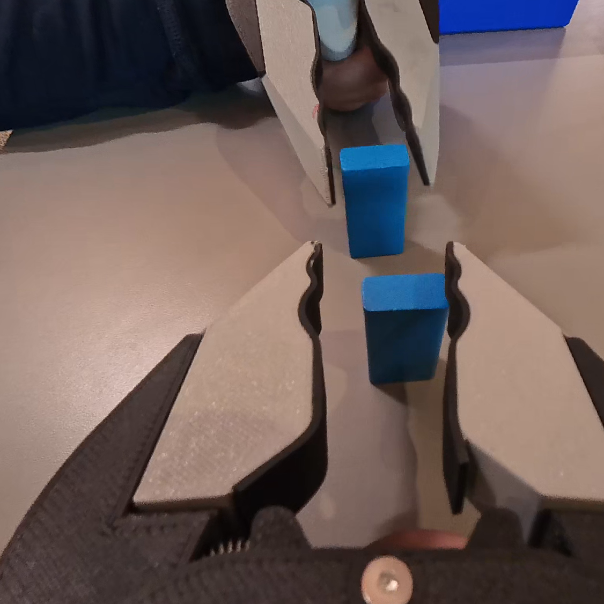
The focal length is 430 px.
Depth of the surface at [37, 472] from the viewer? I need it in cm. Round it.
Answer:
About 20 centimeters.
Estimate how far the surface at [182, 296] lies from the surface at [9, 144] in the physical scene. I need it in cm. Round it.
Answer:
About 20 centimeters.
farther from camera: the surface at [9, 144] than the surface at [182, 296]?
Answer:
Yes.
